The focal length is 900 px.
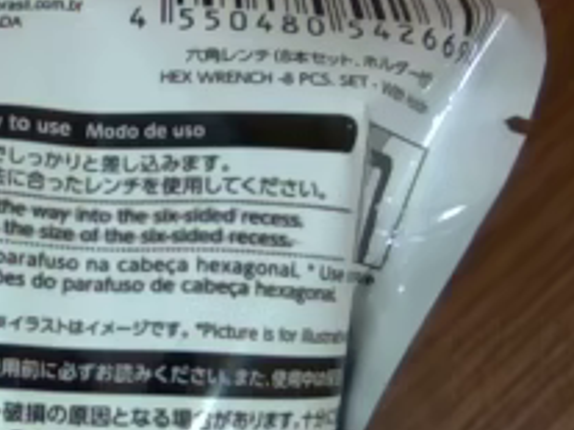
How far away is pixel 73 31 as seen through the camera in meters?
0.08

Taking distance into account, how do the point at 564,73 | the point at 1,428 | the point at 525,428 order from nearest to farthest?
the point at 1,428, the point at 525,428, the point at 564,73

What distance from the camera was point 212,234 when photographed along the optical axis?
2.99 inches

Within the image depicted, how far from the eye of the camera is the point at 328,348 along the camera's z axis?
0.08 metres

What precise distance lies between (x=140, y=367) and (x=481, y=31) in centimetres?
4.4

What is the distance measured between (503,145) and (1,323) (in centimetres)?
4.9

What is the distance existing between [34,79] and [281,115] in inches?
0.84

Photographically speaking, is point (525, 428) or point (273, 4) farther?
point (525, 428)

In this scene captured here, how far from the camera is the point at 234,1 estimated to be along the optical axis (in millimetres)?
82

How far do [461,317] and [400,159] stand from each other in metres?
0.09

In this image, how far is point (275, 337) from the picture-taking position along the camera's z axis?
0.251 ft

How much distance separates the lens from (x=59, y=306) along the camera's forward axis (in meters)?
0.07

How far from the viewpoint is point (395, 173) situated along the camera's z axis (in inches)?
3.30

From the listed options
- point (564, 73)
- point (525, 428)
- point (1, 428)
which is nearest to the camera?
point (1, 428)

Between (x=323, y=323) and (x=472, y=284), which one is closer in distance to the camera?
(x=323, y=323)

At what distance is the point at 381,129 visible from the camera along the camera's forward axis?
3.26 inches

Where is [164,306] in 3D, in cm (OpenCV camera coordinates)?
(-1.0, 0.8, 7.4)

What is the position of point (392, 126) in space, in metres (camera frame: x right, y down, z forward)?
(0.009, -0.008, 0.083)

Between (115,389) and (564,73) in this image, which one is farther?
(564,73)

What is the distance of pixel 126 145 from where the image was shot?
7.6cm

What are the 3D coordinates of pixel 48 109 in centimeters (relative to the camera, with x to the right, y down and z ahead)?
(-2.0, -0.9, 7.5)
